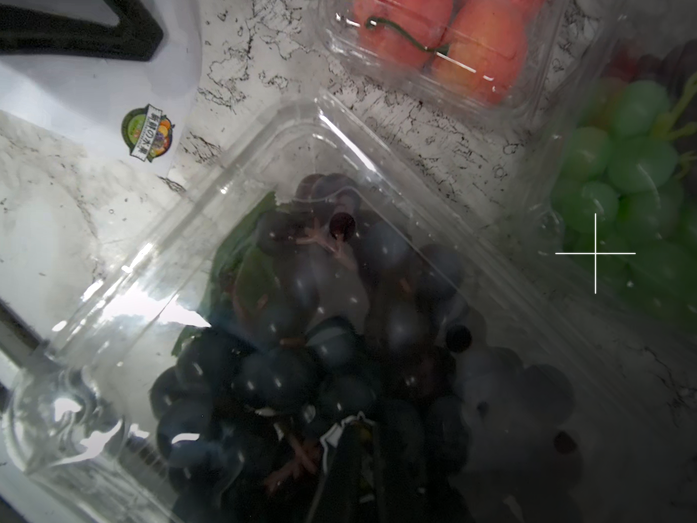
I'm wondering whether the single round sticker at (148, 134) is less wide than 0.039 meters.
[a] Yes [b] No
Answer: a
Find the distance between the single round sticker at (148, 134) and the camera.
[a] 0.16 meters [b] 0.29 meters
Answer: a
